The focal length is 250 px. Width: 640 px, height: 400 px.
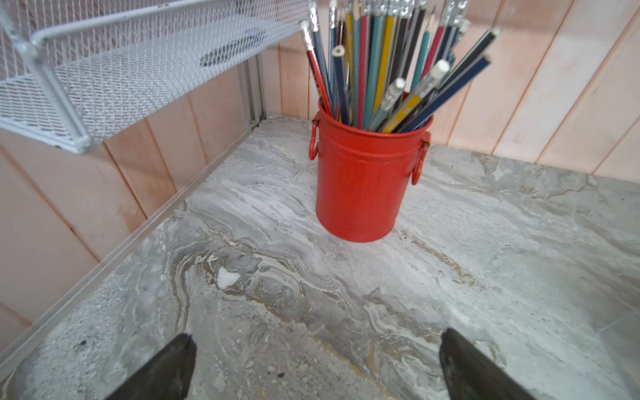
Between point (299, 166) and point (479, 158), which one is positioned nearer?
point (299, 166)

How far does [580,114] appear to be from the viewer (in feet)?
1.122

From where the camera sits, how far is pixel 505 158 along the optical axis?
0.369 meters

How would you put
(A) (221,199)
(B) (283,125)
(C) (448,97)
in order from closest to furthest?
(C) (448,97)
(A) (221,199)
(B) (283,125)

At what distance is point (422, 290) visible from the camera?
22.1cm

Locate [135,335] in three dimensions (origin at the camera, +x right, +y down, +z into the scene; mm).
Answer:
(-140, 96, 186)

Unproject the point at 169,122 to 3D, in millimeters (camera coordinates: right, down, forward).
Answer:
(-179, -86, 293)

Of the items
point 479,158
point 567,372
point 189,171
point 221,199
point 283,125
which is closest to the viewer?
point 567,372

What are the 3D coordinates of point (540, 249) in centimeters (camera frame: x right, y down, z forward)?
(22.4, 4.7, 25.7)

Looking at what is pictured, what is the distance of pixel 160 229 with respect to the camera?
26.1cm

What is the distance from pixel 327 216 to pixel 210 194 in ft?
0.488

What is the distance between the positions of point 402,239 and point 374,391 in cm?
13.2

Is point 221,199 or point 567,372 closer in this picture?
point 567,372

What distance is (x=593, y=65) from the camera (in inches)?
12.23

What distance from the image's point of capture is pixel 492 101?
35.7 cm

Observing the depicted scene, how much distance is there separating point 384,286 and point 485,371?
15.5 centimetres

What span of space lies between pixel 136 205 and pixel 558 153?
0.576 m

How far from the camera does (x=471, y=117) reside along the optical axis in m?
0.376

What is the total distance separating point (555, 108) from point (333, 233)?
1.154 feet

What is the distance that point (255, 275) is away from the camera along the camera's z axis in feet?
0.737

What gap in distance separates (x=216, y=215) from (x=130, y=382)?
21.7cm

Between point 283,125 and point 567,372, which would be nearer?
point 567,372

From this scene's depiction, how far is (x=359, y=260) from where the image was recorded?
240 mm
